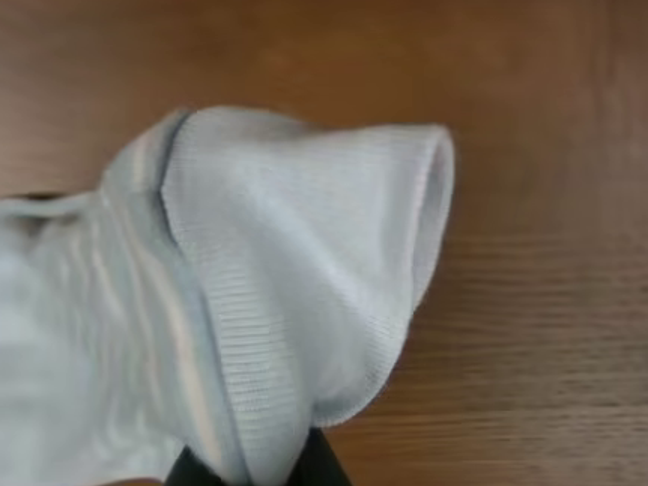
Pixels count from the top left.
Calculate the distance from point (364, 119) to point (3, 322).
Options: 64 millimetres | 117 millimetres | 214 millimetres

117 millimetres

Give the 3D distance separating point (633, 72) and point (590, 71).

11 millimetres.

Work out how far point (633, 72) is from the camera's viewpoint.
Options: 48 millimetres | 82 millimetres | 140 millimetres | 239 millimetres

140 millimetres

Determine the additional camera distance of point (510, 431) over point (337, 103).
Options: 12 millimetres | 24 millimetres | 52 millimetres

24 millimetres

